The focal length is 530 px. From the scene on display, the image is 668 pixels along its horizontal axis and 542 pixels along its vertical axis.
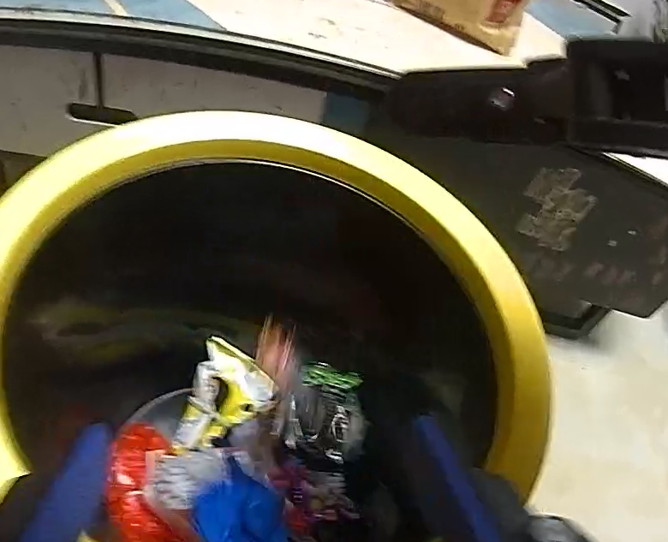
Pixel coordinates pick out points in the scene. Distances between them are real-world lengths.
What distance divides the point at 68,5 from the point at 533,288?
80.2 centimetres

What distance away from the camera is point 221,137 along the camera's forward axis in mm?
284

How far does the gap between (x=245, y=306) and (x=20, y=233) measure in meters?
0.21

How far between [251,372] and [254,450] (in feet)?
0.32

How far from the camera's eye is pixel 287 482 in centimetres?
32.3

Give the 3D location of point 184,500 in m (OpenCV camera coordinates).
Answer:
(-0.086, 0.137, 0.284)

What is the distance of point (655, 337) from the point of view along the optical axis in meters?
1.07

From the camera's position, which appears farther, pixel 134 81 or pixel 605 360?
pixel 605 360

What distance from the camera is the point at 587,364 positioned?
3.103ft

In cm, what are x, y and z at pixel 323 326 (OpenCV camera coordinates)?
(-0.8, 4.1, 39.4)

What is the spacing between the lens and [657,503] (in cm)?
78.4

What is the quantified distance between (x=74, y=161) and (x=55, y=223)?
3.4 centimetres

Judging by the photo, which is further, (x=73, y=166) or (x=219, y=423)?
(x=219, y=423)

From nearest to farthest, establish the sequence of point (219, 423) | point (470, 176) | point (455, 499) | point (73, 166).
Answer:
point (455, 499) → point (73, 166) → point (219, 423) → point (470, 176)

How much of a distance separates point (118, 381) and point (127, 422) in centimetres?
4.3

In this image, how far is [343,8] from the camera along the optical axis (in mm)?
669

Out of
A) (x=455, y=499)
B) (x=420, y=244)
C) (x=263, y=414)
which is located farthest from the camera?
(x=263, y=414)

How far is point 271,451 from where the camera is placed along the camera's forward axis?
34.1 cm

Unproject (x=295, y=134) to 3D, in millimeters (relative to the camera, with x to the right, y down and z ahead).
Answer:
(-21, -79, 300)

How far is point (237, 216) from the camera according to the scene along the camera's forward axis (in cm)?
32.4

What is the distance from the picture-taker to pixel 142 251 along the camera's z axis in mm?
308

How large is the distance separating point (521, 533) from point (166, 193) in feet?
0.86

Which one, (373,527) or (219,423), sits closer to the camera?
(373,527)
